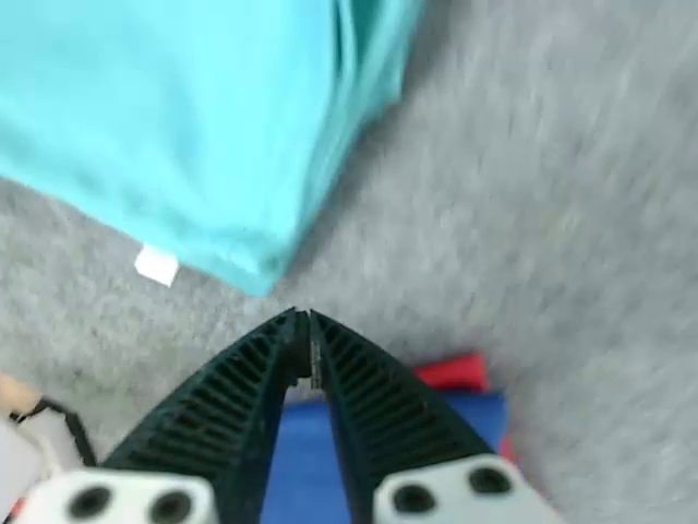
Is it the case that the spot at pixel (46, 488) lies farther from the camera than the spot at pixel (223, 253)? No
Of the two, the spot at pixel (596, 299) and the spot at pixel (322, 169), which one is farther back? The spot at pixel (596, 299)
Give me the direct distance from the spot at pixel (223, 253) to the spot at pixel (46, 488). 122 millimetres
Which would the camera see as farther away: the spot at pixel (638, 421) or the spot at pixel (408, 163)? The spot at pixel (638, 421)
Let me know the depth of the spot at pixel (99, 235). 204 millimetres
